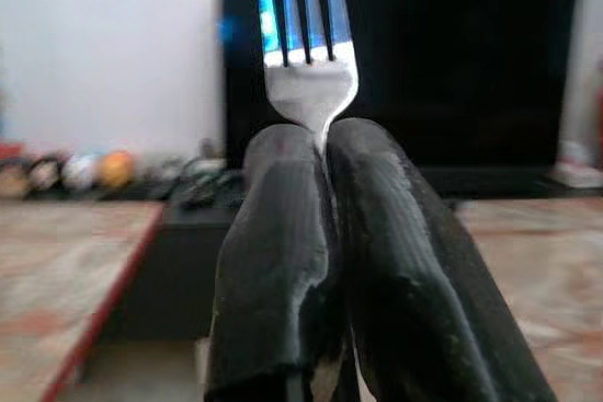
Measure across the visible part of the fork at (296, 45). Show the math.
Physical size ≈ 2.3 cm
Edge pixels: (263, 50), (351, 39)
Size in pixels = √((351 - 263)² + (50 - 39)²) = 89 px
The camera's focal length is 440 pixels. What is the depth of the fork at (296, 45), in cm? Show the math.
Depth = focal length · physical size / size in pixels = 440 · 2.3 / 89 = 11.4 cm
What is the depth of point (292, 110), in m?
0.108
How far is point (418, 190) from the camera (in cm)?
6.8
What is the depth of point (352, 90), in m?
0.109
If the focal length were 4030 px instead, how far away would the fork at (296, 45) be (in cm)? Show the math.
Depth = focal length · physical size / size in pixels = 4030 · 2.3 / 89 = 104.1 cm
